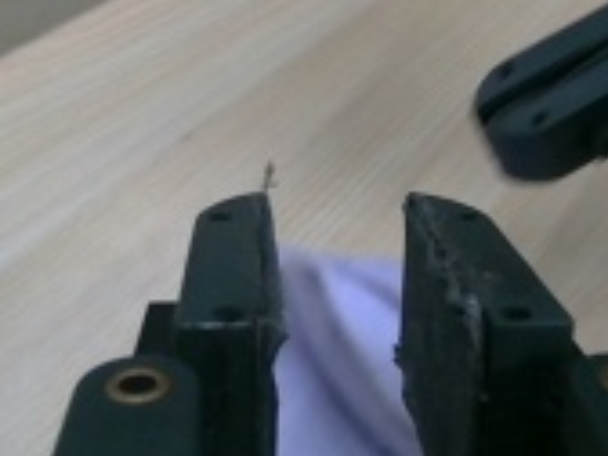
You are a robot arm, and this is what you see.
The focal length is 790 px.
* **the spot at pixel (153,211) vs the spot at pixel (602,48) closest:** The spot at pixel (602,48).
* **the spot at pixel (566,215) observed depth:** 259 mm.
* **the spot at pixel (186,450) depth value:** 62 mm.
